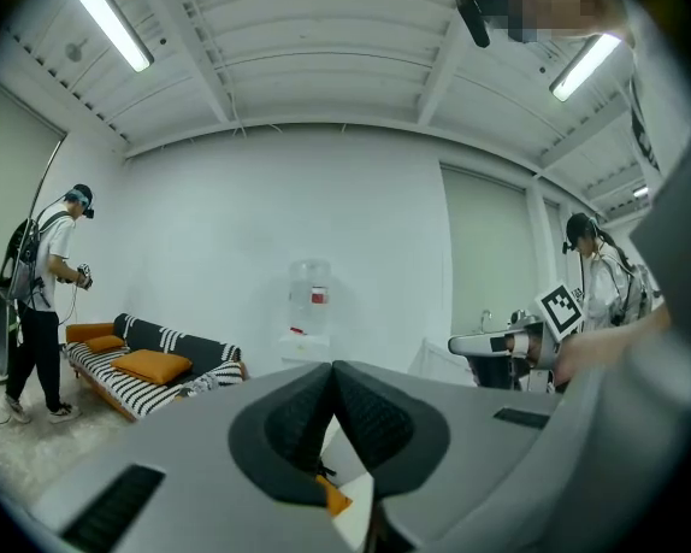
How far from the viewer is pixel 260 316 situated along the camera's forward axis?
4.170ft

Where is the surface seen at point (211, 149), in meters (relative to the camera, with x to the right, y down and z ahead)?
(-1.431, -1.374, 1.388)

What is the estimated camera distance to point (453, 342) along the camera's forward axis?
23.1 centimetres

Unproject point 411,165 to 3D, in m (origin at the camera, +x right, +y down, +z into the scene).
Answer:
(0.641, -1.043, 1.514)

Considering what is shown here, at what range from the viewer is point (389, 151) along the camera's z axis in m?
1.51

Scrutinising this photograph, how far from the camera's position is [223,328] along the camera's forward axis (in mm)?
1235

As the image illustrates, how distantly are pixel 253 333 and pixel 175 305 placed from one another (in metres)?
0.82

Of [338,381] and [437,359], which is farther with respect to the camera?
[437,359]

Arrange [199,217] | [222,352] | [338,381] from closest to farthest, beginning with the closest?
[338,381] → [222,352] → [199,217]

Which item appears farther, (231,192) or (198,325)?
(231,192)

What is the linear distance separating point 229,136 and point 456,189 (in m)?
2.57

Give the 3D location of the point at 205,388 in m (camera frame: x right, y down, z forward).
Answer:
(-0.724, 0.608, 0.711)

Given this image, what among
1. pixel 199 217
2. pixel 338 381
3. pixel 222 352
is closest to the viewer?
pixel 338 381

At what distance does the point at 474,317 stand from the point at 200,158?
324.4cm

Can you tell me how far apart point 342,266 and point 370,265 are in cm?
21.2

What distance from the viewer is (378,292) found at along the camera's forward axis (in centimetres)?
135.6

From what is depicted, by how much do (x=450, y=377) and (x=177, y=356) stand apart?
6.466 feet

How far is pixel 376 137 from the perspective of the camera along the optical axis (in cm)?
152.3

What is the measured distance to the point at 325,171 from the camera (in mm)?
1433

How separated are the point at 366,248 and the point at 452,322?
0.99 meters

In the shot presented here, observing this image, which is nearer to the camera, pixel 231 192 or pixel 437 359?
pixel 437 359

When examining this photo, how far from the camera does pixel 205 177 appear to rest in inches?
53.17

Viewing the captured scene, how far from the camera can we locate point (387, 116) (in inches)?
52.88
